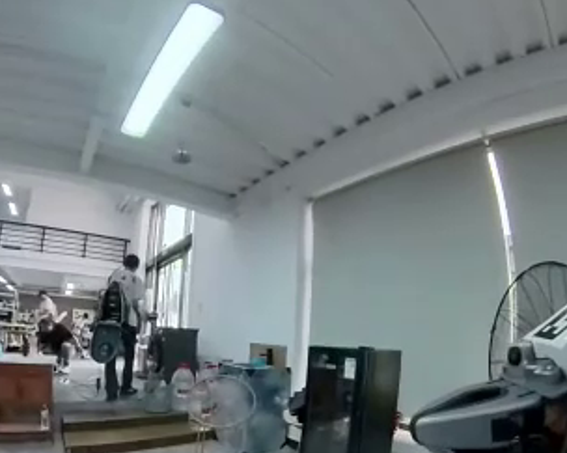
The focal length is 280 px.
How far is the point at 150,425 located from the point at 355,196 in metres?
3.042

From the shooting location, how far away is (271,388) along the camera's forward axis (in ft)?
7.292

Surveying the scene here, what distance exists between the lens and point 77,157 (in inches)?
100.81

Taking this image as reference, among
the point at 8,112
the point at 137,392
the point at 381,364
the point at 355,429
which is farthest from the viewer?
the point at 137,392

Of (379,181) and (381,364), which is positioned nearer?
(381,364)

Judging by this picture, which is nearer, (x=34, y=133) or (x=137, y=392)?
(x=34, y=133)

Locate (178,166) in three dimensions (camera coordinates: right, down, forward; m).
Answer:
(-1.144, -0.714, 3.107)

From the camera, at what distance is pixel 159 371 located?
2828 mm

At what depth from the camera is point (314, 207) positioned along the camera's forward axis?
318.2 centimetres

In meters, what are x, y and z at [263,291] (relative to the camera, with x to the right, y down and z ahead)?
(-0.208, 0.720, 3.106)

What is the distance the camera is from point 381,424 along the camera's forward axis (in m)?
1.278

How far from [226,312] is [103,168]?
7.536 feet

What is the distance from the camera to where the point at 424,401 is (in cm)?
181.4

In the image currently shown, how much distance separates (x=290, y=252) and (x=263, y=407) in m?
1.577

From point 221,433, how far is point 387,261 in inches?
87.81

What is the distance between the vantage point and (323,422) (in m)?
1.324

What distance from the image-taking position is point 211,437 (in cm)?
217.3

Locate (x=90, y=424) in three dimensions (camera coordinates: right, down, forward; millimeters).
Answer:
(-1700, 1688, 1674)

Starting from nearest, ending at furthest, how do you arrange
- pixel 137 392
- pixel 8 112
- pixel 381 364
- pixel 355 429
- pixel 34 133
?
pixel 355 429 < pixel 381 364 < pixel 8 112 < pixel 34 133 < pixel 137 392

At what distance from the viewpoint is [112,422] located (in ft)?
5.952

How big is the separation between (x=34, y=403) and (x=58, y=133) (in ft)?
8.324

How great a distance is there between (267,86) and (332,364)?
1995mm

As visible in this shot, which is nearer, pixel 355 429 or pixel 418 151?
pixel 355 429
